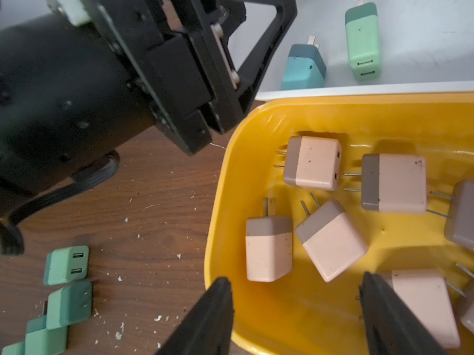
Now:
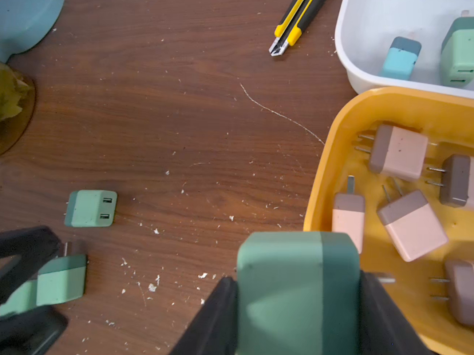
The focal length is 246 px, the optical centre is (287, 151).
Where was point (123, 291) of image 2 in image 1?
[96, 342]
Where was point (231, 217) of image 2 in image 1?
[178, 255]
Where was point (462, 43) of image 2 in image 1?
[353, 34]
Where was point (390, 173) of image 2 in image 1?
[306, 186]
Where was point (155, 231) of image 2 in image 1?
[119, 279]
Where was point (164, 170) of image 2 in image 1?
[123, 218]
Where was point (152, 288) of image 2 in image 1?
[118, 336]
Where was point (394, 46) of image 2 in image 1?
[290, 54]
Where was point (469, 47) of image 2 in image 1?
[360, 38]
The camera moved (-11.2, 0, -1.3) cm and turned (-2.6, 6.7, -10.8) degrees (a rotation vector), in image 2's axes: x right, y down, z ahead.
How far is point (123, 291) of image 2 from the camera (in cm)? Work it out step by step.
Same point in image 1: (96, 342)
Lens distortion: small, but non-square pixels can throw off triangulation
Depth by eye ~ 29.1 cm
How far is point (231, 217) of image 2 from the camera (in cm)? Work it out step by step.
Same point in image 1: (178, 255)
Lens distortion: small, but non-square pixels can throw off triangulation
Depth by eye ~ 28.6 cm
